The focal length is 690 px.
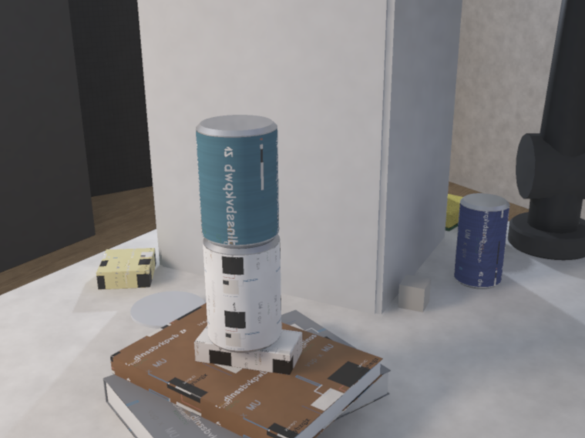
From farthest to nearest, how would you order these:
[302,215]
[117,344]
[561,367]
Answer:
1. [302,215]
2. [117,344]
3. [561,367]

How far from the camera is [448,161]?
1084 mm

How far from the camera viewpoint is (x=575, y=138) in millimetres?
1000

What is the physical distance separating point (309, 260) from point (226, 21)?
323 mm

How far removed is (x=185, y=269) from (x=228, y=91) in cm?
28.4

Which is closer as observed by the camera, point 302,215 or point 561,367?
point 561,367

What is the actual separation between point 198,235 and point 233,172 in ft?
1.316

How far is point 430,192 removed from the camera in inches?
40.03

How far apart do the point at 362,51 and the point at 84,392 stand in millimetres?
487

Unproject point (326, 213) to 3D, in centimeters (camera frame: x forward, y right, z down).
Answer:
(87.9, 4.3, -0.7)

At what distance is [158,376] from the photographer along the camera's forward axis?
674 millimetres

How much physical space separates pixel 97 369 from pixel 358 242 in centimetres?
34.8

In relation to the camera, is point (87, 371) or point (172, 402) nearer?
point (172, 402)

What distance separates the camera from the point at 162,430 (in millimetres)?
628

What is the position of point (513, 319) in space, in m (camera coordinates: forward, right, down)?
(0.879, 0.283, 0.128)

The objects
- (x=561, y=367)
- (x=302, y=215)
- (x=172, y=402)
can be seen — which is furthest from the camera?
(x=302, y=215)

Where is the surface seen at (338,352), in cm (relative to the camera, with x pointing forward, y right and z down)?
(71.3, 4.8, 13.8)

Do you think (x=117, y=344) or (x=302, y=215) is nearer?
(x=117, y=344)

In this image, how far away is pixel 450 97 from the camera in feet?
3.398

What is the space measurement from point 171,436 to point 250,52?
47.1cm

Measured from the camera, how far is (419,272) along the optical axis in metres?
1.014

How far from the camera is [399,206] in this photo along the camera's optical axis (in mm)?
891

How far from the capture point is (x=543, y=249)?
104.8cm
